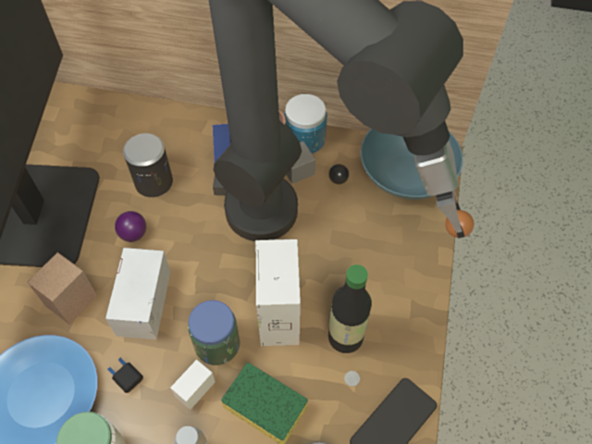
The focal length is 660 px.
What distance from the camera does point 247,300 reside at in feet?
3.772

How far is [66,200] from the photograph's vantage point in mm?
1245

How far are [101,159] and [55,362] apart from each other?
0.419 m

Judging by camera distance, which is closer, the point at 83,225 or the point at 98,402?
the point at 98,402

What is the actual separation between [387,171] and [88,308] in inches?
24.05

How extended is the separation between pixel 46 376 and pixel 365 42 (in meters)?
0.746

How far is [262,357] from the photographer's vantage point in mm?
1095

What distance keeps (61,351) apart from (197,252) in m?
0.284

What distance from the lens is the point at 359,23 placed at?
71.4 centimetres

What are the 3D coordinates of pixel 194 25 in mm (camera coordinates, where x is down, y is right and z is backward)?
(-385, -199, -1293)

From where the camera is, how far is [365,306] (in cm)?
97.5

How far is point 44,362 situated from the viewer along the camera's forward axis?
1.085m

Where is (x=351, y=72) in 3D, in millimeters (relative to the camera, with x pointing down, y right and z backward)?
(-164, 61, -723)

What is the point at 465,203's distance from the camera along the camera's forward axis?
2.232 metres

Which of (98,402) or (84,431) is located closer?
(84,431)

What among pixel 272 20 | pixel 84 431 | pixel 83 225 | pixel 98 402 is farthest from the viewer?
pixel 83 225

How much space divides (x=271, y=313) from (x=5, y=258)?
523 mm

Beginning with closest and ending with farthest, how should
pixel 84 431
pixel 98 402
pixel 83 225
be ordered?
pixel 84 431 → pixel 98 402 → pixel 83 225

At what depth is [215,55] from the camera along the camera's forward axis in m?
1.350

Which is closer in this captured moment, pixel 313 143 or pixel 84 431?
pixel 84 431

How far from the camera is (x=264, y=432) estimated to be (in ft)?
3.334

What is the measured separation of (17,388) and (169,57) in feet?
2.353

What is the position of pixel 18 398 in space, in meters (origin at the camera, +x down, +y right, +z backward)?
(0.281, -0.444, -1.053)
